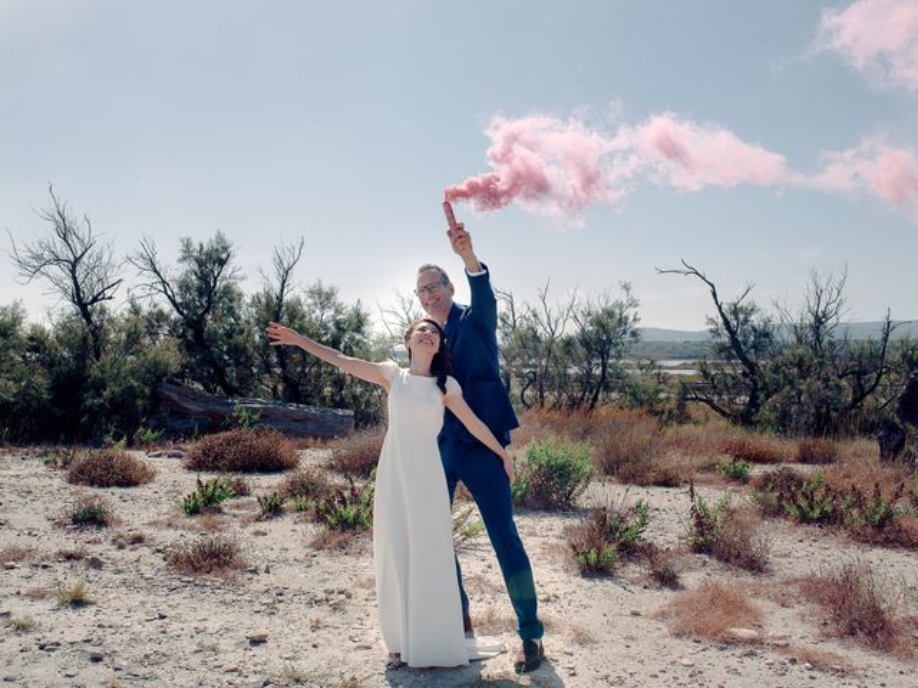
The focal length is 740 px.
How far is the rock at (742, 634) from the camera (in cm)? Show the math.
Edge pixels: (722, 635), (762, 636)
Real size ≈ 24.4 cm
Size in the image = √((762 - 722)² + (636 - 635)²) = 40 px
Distance = focal length × real size / size in the image = 740 × 24.4 / 40 = 451.4 cm
